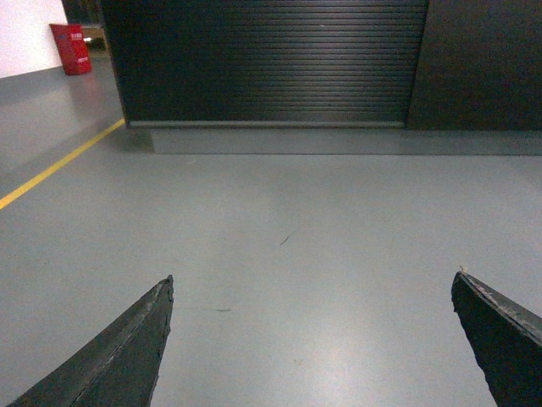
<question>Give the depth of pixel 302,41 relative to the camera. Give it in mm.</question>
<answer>1502</answer>
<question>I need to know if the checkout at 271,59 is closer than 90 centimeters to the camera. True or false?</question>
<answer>False</answer>
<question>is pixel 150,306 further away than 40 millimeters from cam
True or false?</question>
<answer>True</answer>
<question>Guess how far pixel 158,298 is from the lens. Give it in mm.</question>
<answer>89</answer>
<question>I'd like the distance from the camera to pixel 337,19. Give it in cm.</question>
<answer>144.0</answer>
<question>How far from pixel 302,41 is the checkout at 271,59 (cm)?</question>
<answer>16.3</answer>
